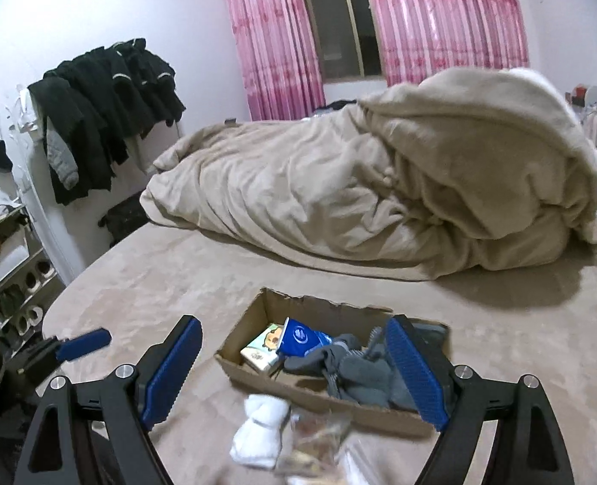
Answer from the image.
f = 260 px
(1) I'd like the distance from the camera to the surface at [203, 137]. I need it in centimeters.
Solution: 82.8 cm
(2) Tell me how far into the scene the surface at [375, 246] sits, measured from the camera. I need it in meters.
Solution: 0.434 m
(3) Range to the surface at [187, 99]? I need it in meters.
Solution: 2.076 m
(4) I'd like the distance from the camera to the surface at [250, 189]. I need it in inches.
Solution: 21.6 in
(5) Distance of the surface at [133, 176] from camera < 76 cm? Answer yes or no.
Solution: no
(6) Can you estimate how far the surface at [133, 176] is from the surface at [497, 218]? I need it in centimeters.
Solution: 206.5 cm
